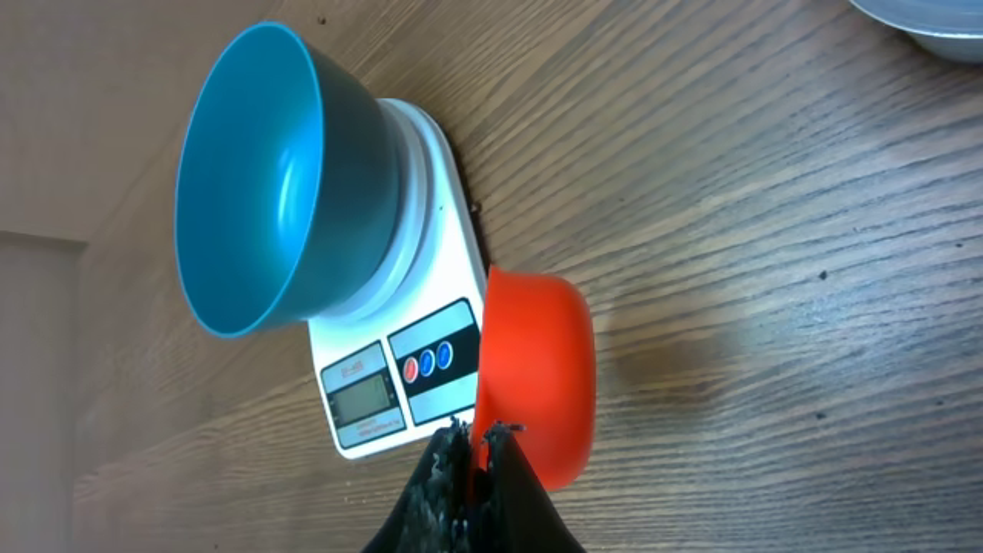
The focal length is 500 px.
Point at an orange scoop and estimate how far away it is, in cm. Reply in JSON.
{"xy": [538, 377], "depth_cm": 12.2}
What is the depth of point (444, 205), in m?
0.278
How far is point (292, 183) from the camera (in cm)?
33.9
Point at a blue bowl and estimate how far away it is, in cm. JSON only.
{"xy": [287, 171], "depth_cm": 33.9}
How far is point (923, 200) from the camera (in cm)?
16.8
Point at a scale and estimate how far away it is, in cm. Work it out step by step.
Position in the image: (393, 340)
Edges: (384, 449), (415, 106)
Apparent size = √((415 - 384)² + (449 - 106)²) = 344 px
Physical size ≈ 20.9 cm
Distance = focal length · physical size / apparent size = 500 · 20.9 / 344 = 30.4 cm
